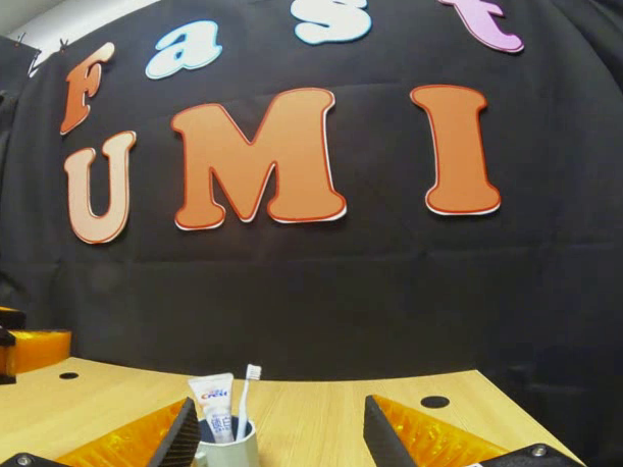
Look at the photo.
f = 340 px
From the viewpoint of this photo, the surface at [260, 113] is 64.4cm away.
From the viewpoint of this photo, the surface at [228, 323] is 66.3cm away.
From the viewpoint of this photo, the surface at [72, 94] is 78.1cm away.
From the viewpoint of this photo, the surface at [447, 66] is 58.5cm away.
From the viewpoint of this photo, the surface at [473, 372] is 56.8cm away.
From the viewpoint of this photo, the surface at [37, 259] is 74.9cm away.
